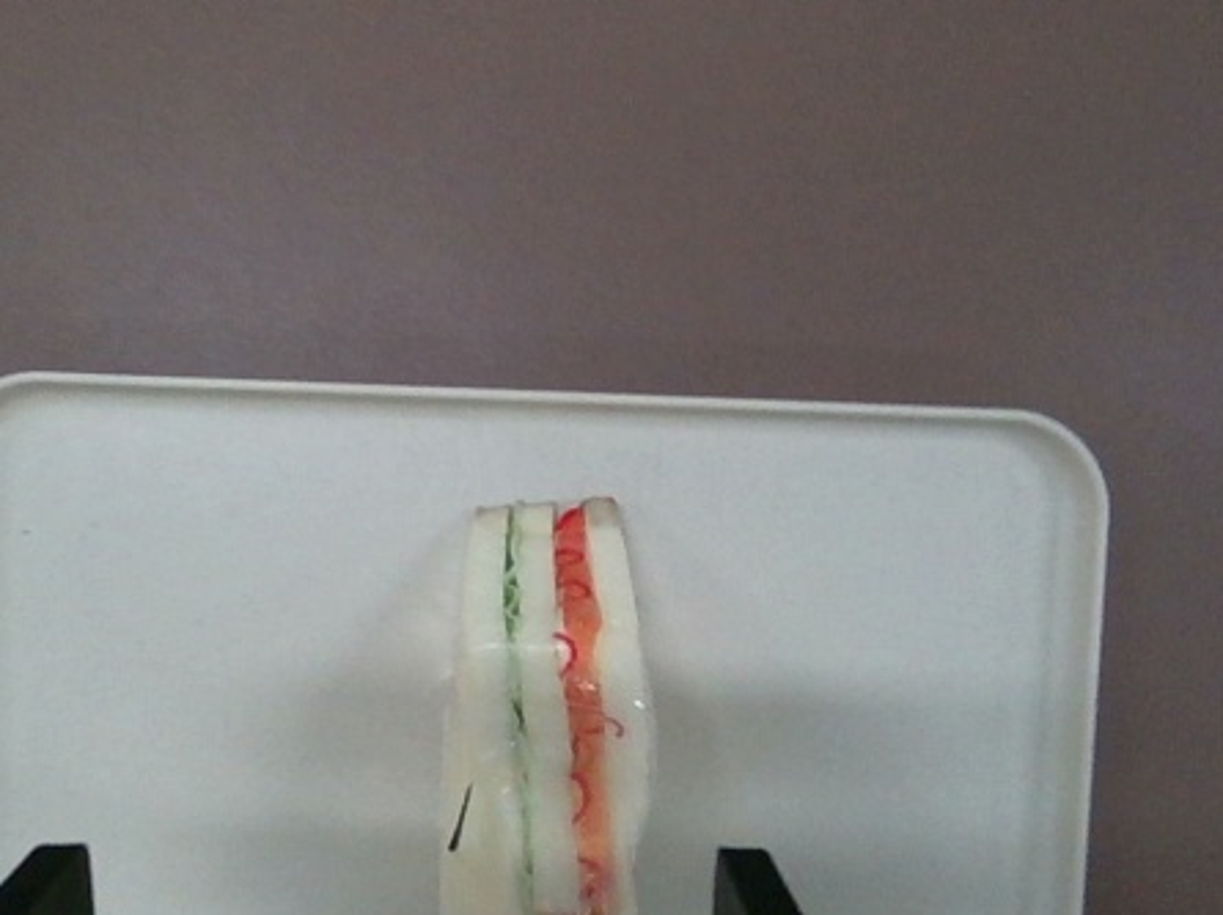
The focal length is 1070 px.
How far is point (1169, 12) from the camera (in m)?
0.349
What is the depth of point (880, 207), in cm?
34.9
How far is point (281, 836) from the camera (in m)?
0.352
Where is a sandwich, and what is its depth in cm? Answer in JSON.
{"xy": [551, 746], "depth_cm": 29.7}
